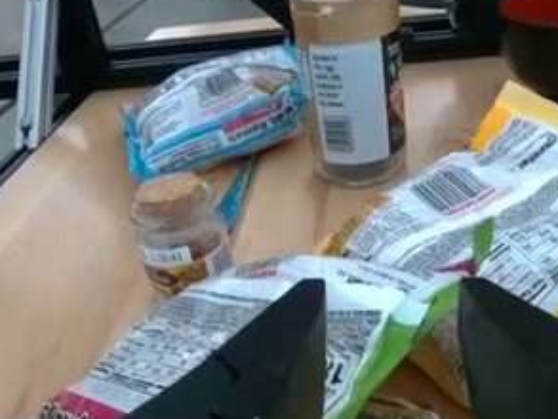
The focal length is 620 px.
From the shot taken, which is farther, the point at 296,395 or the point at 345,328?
the point at 345,328

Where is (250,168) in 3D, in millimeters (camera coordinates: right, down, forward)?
(-18, -27, 403)

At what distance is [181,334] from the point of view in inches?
8.15

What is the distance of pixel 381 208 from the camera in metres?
0.26

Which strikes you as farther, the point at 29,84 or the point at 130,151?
the point at 29,84

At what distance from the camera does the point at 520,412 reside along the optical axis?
0.253 feet

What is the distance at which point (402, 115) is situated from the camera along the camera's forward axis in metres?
0.35

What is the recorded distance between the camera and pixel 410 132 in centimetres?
41.4

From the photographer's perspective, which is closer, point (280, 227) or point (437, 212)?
point (437, 212)

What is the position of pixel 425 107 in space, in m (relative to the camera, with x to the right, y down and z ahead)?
(0.109, -0.075, 0.445)

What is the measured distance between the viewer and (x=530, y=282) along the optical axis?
21.1cm

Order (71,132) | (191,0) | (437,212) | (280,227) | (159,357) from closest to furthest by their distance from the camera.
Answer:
1. (159,357)
2. (437,212)
3. (280,227)
4. (71,132)
5. (191,0)

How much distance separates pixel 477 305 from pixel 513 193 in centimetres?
18.0

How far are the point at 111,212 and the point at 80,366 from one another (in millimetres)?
131

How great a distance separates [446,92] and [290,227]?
200 mm

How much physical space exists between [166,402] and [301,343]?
0.02 meters

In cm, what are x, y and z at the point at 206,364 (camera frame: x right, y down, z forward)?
(-0.8, 1.8, 7.3)

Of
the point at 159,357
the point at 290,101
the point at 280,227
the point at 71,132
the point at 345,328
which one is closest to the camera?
the point at 345,328

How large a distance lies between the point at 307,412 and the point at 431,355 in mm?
152

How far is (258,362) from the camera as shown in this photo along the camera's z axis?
7.3 cm

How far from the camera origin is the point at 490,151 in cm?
28.4

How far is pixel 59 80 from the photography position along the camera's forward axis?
0.57 m

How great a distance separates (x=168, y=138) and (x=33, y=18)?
21.3cm
